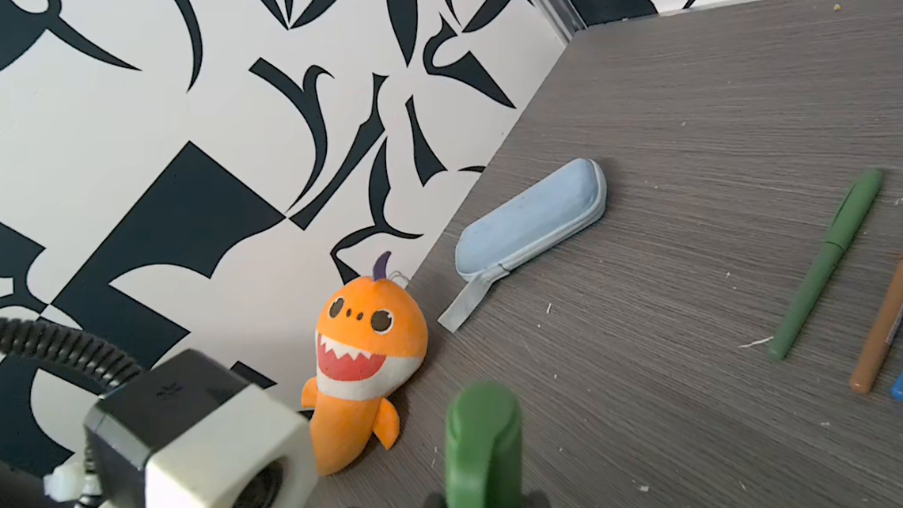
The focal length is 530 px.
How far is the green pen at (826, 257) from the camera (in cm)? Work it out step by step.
Physical size ≈ 14.0 cm
Edge pixels: (772, 356), (876, 169)
Size in pixels = √((876 − 772)² + (356 − 169)²) = 214 px
Depth = focal length × physical size / size in pixels = 530 × 14.0 / 214 = 34.7 cm
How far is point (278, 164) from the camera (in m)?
0.646
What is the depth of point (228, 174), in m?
0.617
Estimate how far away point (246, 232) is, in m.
0.638
